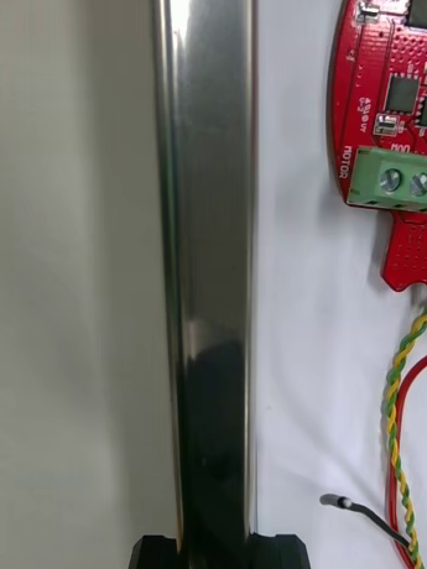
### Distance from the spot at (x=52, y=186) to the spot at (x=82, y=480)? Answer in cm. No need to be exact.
approximately 9 cm

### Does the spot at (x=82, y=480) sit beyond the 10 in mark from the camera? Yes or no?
no

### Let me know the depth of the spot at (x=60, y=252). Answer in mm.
approximately 130 mm

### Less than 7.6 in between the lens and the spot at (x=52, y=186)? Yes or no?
yes

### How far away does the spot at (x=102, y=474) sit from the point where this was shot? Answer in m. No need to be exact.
approximately 0.15 m

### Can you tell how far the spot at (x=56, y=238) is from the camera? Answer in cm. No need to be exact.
approximately 13 cm

